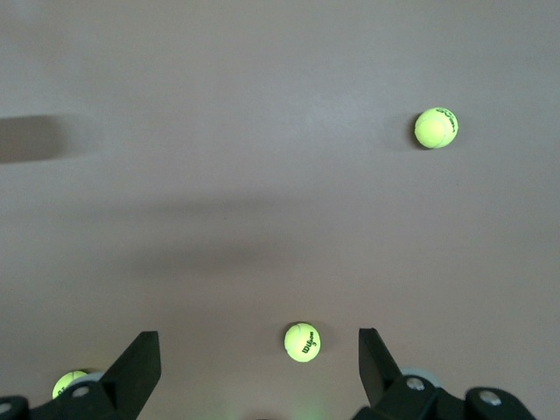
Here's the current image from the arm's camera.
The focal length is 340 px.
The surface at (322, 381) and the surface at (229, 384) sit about 19.1 centimetres from each other.
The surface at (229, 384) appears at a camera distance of 69.3 centimetres.
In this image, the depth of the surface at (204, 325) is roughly 67.0 centimetres.
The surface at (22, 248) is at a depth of 64.3 centimetres.
